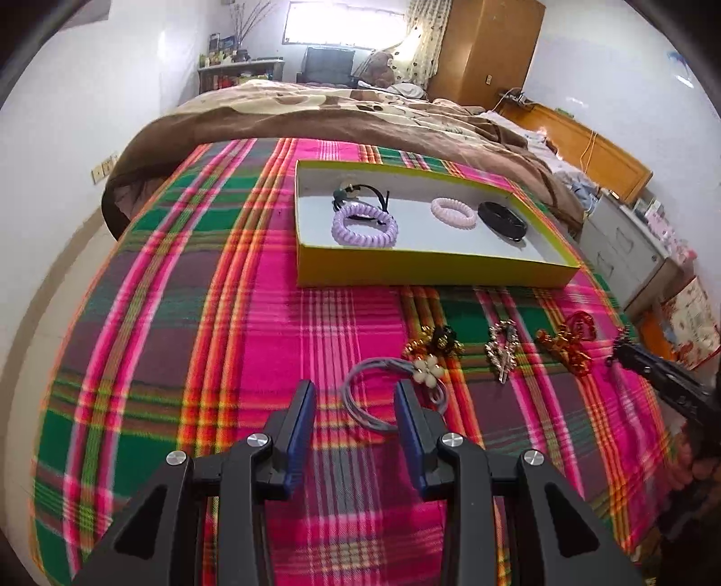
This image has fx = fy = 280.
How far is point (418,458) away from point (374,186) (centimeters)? about 27.1 cm
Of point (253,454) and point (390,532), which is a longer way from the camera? point (390,532)
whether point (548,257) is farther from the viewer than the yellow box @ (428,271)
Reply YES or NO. YES
